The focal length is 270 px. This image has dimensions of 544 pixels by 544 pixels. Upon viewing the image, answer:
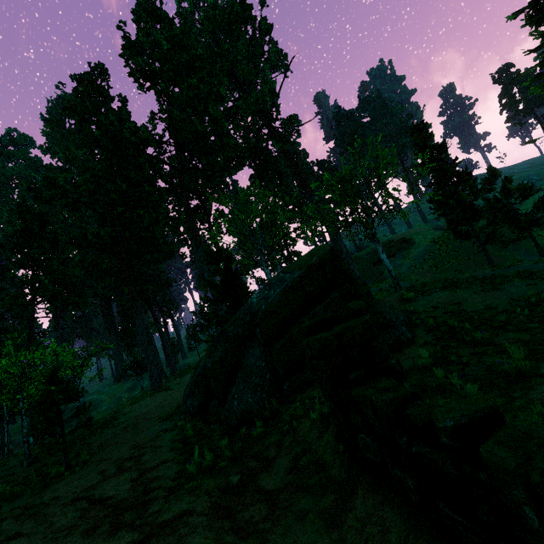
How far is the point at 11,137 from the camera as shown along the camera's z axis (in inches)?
2276

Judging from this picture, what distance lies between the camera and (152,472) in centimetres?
681

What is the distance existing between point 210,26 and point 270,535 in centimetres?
4092

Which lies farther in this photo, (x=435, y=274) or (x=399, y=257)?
(x=399, y=257)

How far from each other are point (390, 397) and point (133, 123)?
35932mm

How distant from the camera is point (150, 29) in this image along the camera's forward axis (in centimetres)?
2869

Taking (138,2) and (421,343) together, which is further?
(138,2)

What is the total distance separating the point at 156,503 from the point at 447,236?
35606 mm

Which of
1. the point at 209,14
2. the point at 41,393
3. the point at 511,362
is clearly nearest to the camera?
the point at 511,362

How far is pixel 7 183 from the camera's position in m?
57.3

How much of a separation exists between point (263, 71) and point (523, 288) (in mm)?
38815

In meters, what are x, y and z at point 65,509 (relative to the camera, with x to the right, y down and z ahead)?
(-4.70, 5.39, 6.18)

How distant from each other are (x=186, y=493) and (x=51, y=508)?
12.8 ft

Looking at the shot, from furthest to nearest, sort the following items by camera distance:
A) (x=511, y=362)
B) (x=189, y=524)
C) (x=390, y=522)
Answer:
(x=511, y=362), (x=189, y=524), (x=390, y=522)

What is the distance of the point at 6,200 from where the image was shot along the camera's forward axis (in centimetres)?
5584

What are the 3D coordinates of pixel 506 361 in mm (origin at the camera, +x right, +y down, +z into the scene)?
(4520, 1731, 5250)

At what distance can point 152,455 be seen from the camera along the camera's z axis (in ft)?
25.6

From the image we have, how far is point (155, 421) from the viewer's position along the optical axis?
1244 centimetres

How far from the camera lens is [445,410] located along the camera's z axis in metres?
2.19

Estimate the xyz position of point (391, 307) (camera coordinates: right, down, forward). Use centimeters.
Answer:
(554, 164, 1261)

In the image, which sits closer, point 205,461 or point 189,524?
point 189,524

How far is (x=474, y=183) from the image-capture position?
85.5ft

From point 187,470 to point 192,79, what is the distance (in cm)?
3052
